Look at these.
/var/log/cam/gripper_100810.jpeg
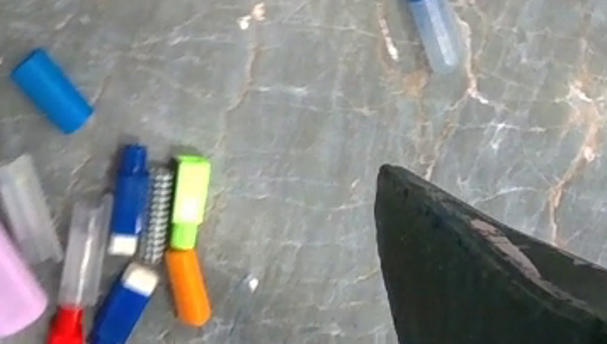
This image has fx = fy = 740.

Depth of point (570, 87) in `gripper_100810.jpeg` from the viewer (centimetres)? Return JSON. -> {"result_cm": 34.2}
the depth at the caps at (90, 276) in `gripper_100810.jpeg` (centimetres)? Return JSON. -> {"result_cm": 27.8}
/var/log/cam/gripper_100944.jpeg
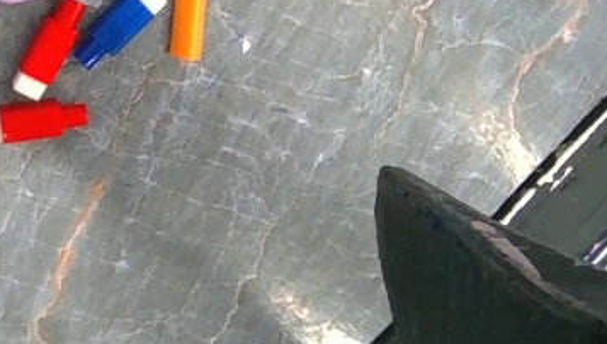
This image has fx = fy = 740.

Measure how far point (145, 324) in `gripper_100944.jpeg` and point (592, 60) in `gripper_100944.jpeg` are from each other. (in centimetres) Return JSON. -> {"result_cm": 24.7}
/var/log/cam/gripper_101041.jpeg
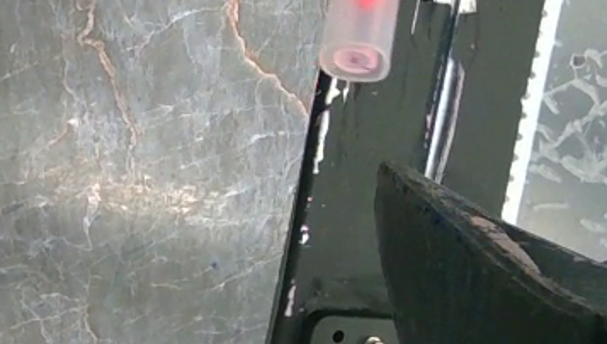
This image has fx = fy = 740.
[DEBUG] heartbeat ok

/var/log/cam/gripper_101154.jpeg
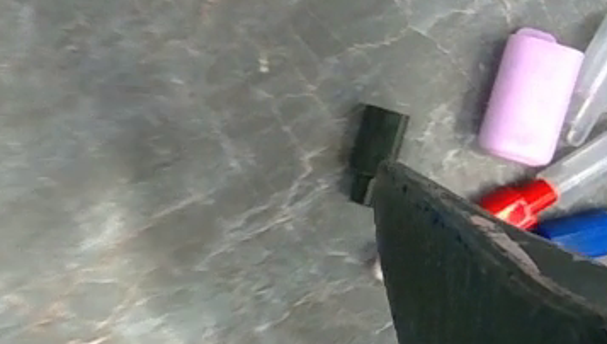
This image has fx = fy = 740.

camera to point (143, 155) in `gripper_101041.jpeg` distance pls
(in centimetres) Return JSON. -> {"result_cm": 30.8}
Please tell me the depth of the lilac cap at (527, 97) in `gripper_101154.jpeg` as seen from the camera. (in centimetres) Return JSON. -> {"result_cm": 25.0}
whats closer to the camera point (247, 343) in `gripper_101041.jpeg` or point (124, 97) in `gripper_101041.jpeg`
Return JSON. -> {"result": "point (124, 97) in `gripper_101041.jpeg`"}
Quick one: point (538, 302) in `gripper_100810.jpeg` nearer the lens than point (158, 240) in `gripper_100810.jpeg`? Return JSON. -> {"result": true}
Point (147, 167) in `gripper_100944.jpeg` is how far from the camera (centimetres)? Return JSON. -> {"result_cm": 30.4}
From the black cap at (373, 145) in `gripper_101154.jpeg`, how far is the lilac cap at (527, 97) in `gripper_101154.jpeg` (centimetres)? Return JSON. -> {"result_cm": 5.0}
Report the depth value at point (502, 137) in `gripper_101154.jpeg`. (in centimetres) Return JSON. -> {"result_cm": 25.1}
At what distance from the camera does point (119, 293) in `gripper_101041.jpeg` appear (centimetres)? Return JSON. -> {"result_cm": 31.6}
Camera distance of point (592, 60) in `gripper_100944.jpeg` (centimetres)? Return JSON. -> {"result_cm": 38.1}
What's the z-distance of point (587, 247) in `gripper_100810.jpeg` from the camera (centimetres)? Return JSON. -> {"result_cm": 36.4}
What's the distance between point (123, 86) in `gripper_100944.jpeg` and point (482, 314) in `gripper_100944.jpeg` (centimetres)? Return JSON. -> {"result_cm": 21.1}
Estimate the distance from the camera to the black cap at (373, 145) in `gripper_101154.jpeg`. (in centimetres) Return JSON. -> {"result_cm": 25.4}
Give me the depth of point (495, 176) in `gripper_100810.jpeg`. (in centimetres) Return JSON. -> {"result_cm": 33.9}
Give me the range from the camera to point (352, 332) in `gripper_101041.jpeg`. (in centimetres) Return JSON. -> {"result_cm": 37.2}
